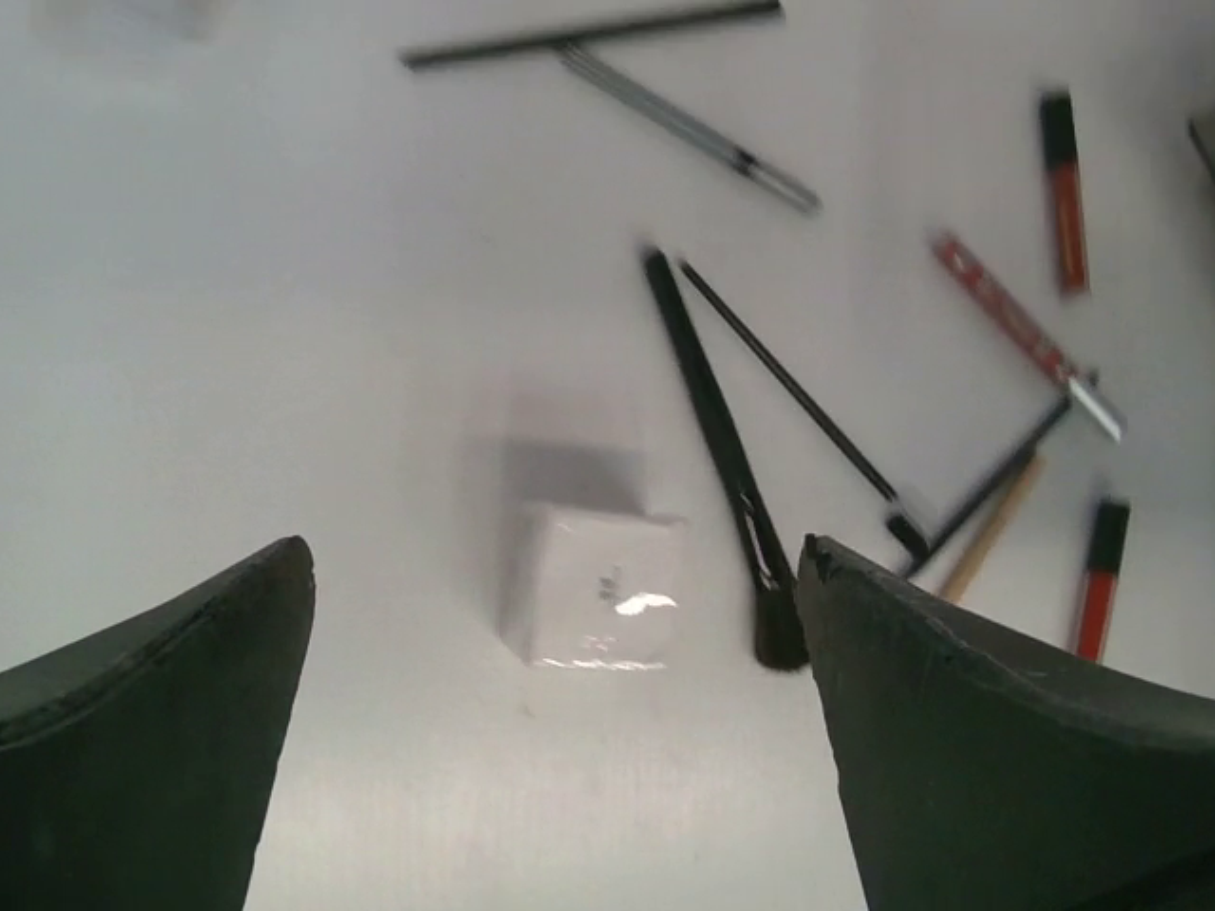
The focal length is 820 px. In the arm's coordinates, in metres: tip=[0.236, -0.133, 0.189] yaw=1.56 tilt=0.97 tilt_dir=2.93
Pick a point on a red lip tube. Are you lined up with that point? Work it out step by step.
Red lip tube: pixel (1058, 131)
Going straight down, the gripper lands at: (429, 530)
Offset right in the picture ≈ 0.312 m
Offset up in the picture ≈ 0.197 m
Picture right, in the arm's axes = (cos(yaw), sin(yaw)) = (cos(1.56), sin(1.56)) = (0.011, 1.000)
Picture up, in the arm's axes = (-sin(yaw), cos(yaw)) = (-1.000, 0.011)
Move = offset right · picture right + offset up · picture up = 0.312 · (0.011, 1.000) + 0.197 · (-1.000, 0.011) = (-0.194, 0.314) m
New position = tip + move = (0.236, -0.133) + (-0.194, 0.314) = (0.042, 0.181) m
Distance to move = √((-0.194)² + 0.314²) = 0.369 m
Lined up (within 0.02 m)? 0.369 ≥ 0.02, so no
